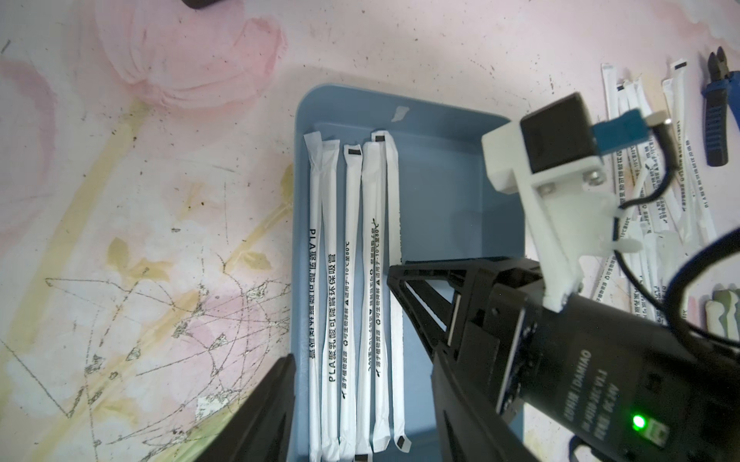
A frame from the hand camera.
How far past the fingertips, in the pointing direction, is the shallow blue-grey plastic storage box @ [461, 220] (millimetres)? around 151 mm
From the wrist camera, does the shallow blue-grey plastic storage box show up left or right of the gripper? right
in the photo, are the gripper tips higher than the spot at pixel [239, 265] no
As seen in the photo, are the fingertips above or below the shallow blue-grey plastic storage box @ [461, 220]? below
